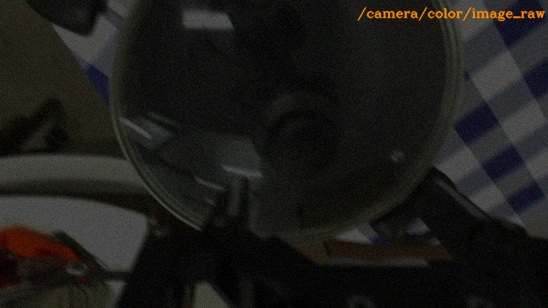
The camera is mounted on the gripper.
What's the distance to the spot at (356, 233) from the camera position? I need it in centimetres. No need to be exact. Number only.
46

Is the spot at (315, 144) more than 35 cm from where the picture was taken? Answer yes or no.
No.

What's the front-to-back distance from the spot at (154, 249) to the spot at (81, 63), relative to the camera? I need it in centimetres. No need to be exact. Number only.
20

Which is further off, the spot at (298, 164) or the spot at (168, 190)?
spot at (168, 190)

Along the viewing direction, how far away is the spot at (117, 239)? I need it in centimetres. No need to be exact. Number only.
61

